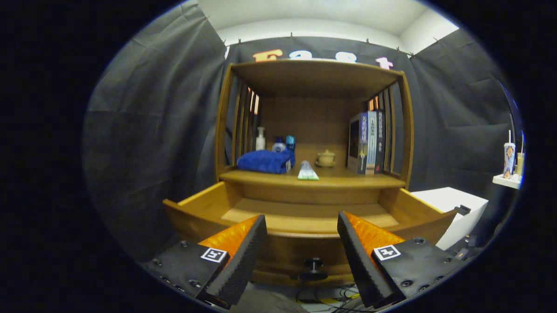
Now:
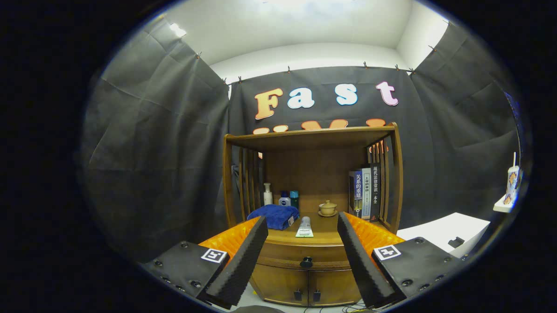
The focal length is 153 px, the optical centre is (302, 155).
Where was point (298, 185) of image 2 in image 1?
[294, 133]
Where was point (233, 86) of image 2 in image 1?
[231, 47]
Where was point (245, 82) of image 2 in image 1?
[244, 44]
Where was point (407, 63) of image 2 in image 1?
[409, 49]
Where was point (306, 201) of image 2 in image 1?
[302, 150]
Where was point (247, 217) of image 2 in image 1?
[238, 160]
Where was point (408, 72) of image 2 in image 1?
[409, 55]
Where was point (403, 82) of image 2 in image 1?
[402, 62]
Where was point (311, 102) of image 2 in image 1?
hidden
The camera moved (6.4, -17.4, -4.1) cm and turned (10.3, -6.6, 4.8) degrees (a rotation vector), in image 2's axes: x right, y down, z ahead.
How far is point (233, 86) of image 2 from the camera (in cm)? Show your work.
Match in image 1: (231, 47)
Lens distortion: too large to triangulate
Estimated depth ≈ 146.4 cm
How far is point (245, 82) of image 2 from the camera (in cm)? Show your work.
Match in image 1: (244, 44)
Lens distortion: too large to triangulate
Estimated depth ≈ 153.8 cm
